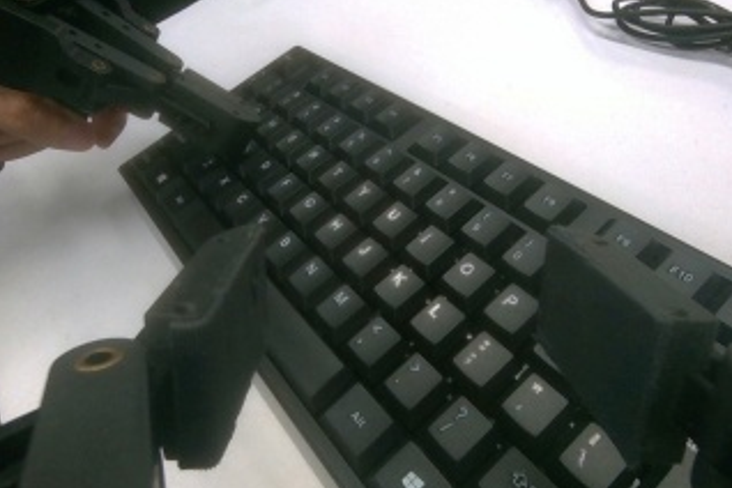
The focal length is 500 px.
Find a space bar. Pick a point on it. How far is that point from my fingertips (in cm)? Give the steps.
Where the fingertips would meet: at (397, 254), depth ~ 11.2 cm
Space bar: at (307, 360), depth ~ 16.5 cm
Forward = object depth - fingertip depth = 16.5 - 11.2 = 5.3 cm
Right of the fingertips ~ -2.6 cm
Down from the fingertips ~ 3.8 cm
Total distance = sqrt(forward**2 + right**2 + down**2) = sqrt(5.3**2 + (-2.6)**2 + 3.8**2) = 7.0 cm
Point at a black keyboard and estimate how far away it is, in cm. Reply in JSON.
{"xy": [408, 212], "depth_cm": 19.1}
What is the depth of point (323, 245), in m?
0.193
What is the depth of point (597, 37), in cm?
26.8
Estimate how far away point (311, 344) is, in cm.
16.8
